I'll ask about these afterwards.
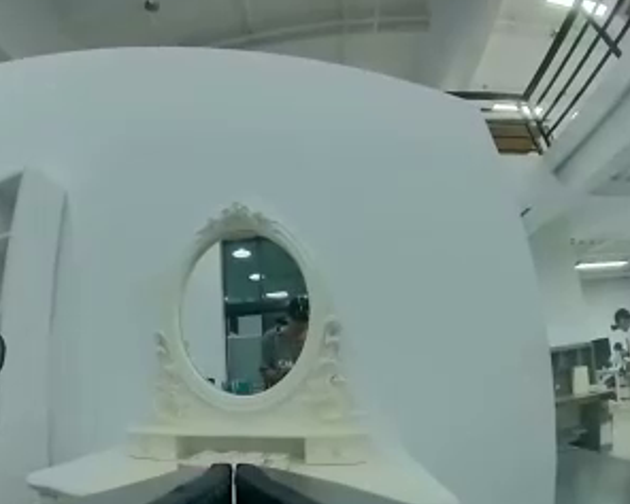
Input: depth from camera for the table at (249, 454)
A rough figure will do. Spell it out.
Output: Twenty-nine inches
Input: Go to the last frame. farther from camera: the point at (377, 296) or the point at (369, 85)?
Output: The point at (369, 85)
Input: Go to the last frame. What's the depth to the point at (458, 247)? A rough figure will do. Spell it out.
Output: Forty-five inches
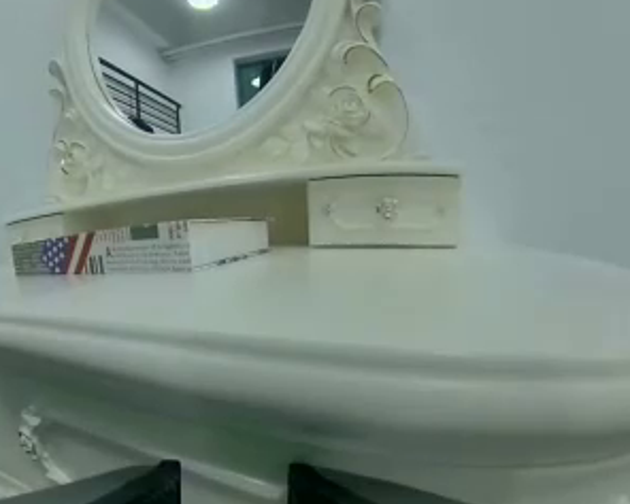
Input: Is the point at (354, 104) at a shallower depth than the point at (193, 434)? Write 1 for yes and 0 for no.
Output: 0
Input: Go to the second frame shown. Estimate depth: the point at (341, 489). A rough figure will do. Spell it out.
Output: Three inches
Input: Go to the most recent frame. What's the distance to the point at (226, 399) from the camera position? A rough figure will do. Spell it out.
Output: Three inches
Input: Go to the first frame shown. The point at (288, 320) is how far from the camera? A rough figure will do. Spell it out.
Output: Forty-two inches
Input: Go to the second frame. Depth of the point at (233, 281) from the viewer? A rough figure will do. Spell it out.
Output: Six inches
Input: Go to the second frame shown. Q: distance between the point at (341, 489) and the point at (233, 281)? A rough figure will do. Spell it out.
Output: Four inches
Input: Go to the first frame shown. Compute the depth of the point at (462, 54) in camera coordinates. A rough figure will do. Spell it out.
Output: One hundred eighty-eight inches
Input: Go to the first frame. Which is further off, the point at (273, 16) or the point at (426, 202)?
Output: The point at (273, 16)
